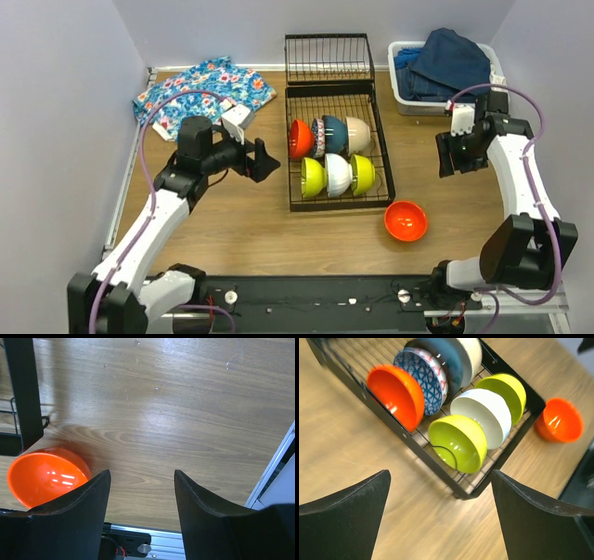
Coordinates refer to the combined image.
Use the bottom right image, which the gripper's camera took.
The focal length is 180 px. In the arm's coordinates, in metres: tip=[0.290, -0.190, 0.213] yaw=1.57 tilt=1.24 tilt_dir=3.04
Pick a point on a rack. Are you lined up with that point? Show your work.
Rack: pixel (433, 462)
Spot straight below the gripper: (416, 497)
Gap right in the image ≈ 0.018 m
Gap up in the image ≈ 0.049 m
Image right, in the arm's axes = (cos(yaw), sin(yaw)) = (cos(1.57), sin(1.57)) = (0.001, 1.000)
Image up, in the arm's axes = (-sin(yaw), cos(yaw)) = (-1.000, 0.001)
Move = gap right × image right + gap up × image up = 0.018 × (0.001, 1.000) + 0.049 × (-1.000, 0.001) = (-0.049, 0.018) m
Target = tip + move = (0.290, -0.190) + (-0.049, 0.018) = (0.241, -0.172) m
Distance to move = √((-0.049)² + 0.018²) = 0.052 m
Lined up (within 0.02 m)? 0.052 ≥ 0.02, so no
